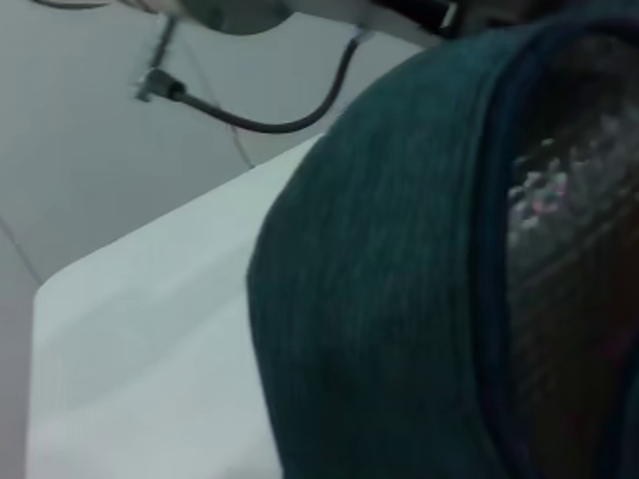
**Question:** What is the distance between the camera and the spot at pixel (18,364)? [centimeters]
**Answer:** Looks like 164.9 cm.

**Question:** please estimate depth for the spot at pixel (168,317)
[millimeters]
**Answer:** 587 mm.

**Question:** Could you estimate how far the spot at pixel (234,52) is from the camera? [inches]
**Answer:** The camera is 55.8 in from the spot at pixel (234,52).

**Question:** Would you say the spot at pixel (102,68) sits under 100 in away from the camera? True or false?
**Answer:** true

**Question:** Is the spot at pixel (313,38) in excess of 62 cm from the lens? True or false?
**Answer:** true

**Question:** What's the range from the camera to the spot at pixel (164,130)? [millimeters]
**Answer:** It's roughly 1460 mm from the lens.

